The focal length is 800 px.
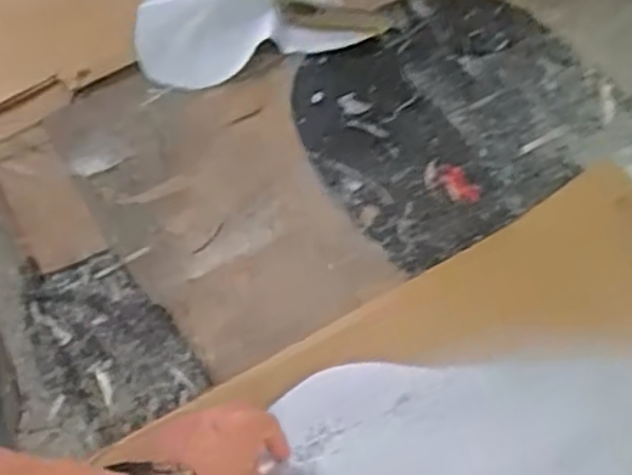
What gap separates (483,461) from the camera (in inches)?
25.94

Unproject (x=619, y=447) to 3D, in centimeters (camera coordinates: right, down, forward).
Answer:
(25.5, 17.6, 67.4)

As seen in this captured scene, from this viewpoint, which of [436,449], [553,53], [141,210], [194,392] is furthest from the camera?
[553,53]

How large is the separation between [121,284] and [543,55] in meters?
0.568

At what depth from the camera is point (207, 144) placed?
89.6cm

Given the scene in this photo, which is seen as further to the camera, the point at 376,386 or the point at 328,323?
the point at 328,323

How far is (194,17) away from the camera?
3.199ft

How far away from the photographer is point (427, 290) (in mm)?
794

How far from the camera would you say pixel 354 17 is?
1.000m

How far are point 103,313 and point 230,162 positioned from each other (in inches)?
8.56

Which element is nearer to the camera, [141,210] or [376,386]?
[376,386]

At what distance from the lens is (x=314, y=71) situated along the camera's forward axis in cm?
95.8

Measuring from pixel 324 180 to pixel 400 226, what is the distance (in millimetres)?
97

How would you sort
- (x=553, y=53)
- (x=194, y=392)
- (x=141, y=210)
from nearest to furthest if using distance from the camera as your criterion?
(x=194, y=392)
(x=141, y=210)
(x=553, y=53)

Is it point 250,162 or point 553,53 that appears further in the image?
point 553,53

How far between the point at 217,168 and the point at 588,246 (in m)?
0.394

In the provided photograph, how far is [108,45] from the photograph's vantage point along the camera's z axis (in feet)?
3.241

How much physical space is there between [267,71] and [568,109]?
347 mm

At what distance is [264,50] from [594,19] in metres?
0.420

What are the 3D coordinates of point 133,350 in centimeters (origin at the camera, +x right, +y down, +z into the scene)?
(-17.8, 11.0, 76.9)

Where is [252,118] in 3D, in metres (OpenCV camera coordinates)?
(-0.072, -0.132, 0.917)

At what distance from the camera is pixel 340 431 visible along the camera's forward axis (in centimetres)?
67.4

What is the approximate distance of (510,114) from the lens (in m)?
0.937
